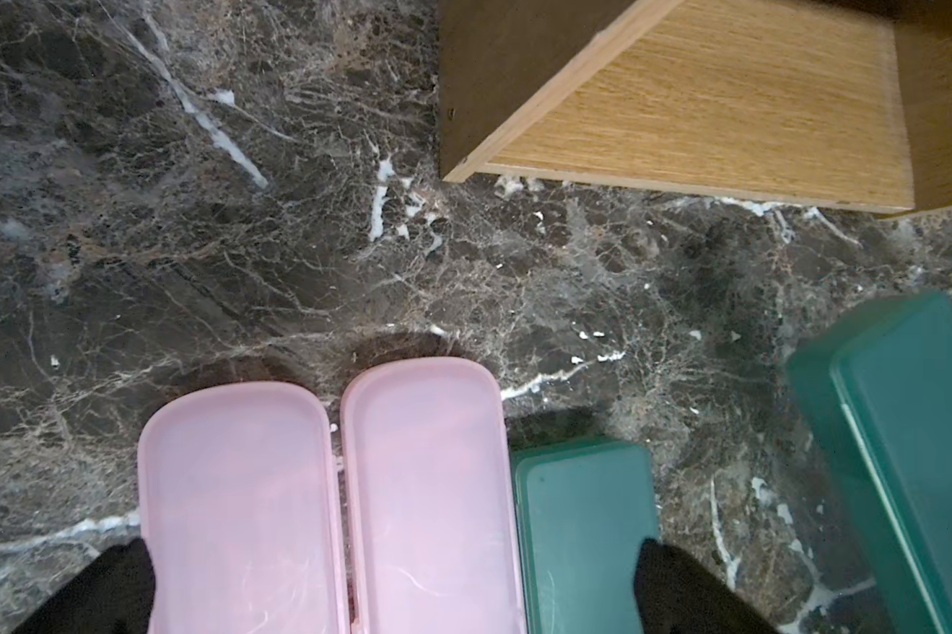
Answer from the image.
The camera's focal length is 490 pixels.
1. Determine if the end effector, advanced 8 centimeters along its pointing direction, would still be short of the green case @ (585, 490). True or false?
True.
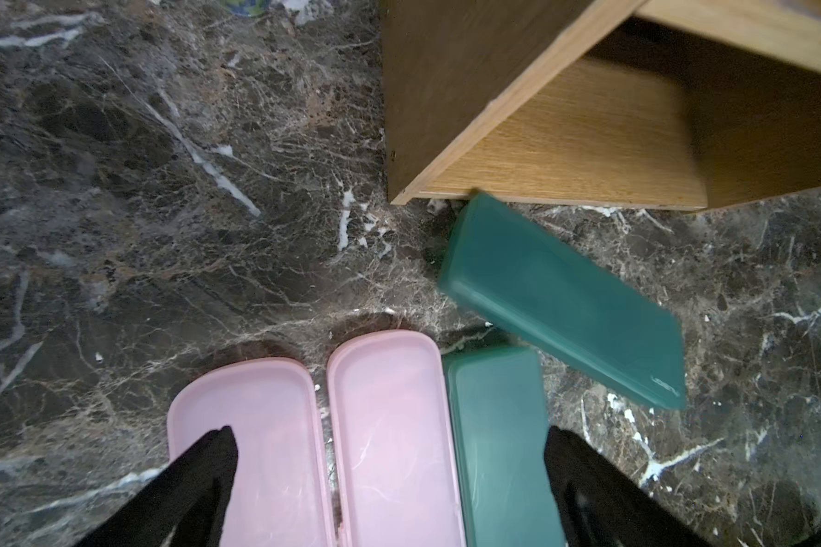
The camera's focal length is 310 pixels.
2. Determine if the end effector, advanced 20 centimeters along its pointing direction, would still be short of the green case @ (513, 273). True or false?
False.
